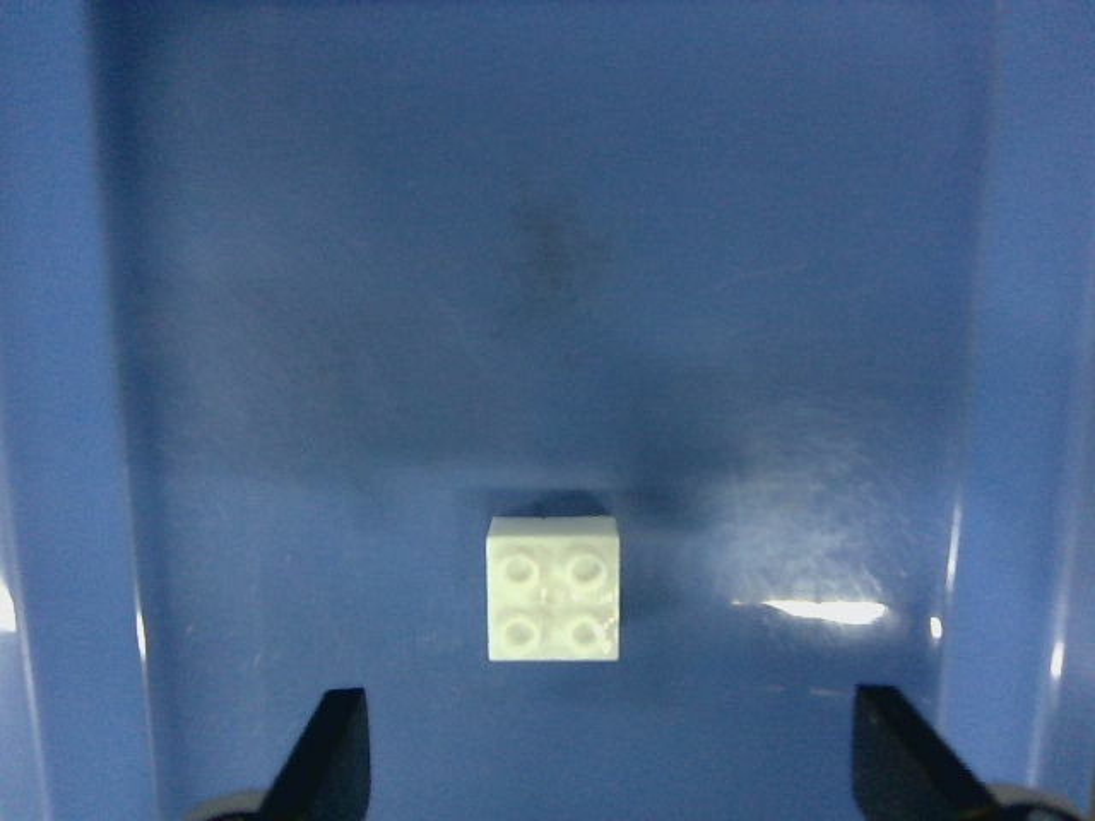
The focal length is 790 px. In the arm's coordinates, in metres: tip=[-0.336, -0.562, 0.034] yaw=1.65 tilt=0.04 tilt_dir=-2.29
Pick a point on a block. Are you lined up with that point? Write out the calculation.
Block: at (553, 568)
Where the gripper would land: (607, 637)
Offset right in the picture ≈ -0.013 m
Offset up in the picture ≈ 0.017 m
Picture right, in the arm's axes = (cos(yaw), sin(yaw)) = (cos(1.65), sin(1.65)) = (-0.079, 0.997)
Picture up, in the arm's axes = (-sin(yaw), cos(yaw)) = (-0.997, -0.079)
Move = offset right · picture right + offset up · picture up = -0.013 · (-0.079, 0.997) + 0.017 · (-0.997, -0.079) = (-0.016, -0.014) m
Target = tip + move = (-0.336, -0.562) + (-0.016, -0.014) = (-0.352, -0.576) m
Length of the move = √((-0.016)² + (-0.014)²) = 0.021 m
Lined up (within 0.02 m)? 0.021 ≥ 0.02, so no
